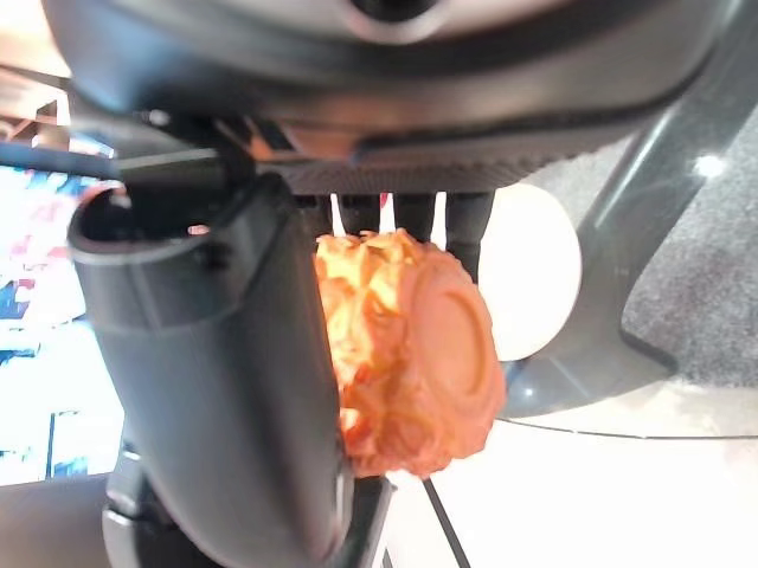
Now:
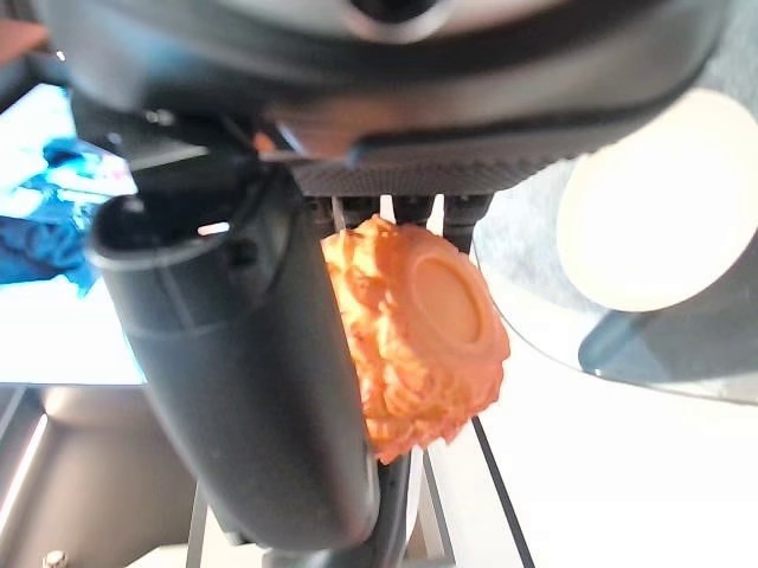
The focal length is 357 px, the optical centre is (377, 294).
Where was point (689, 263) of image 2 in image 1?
[540, 320]
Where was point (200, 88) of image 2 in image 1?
on the gripper
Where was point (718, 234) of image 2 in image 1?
[554, 296]
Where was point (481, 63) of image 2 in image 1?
on the gripper
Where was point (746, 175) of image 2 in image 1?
[565, 249]
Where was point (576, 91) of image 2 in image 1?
on the gripper
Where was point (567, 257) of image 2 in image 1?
hidden
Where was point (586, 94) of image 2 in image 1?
on the gripper
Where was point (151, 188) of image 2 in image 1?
on the gripper
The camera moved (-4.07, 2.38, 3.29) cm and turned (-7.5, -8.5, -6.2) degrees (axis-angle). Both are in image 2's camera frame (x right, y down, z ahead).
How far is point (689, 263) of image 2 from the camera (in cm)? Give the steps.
Match in image 1: (540, 320)
Lens distortion: small
Corrected for the turn = (540, 320) rotated by (7.5, 8.5, 6.2) degrees = (607, 295)
Parallax in x = 607 - 689 = -82 px
Pixels from centre = 607 - 377 = 230 px
Depth = (focal length × move right - pixels from centre × move ahead) / parallax = (357 × (-4.07) - 230 × 3.29) / (-82) = (-1452.99 - 756.7) / (-82) = -2209.69 / (-82) = 26.9 cm
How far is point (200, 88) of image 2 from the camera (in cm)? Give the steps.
Match in image 1: it moves with the camera, so can't triangulate
Depth by eye ≈ 4.4 cm
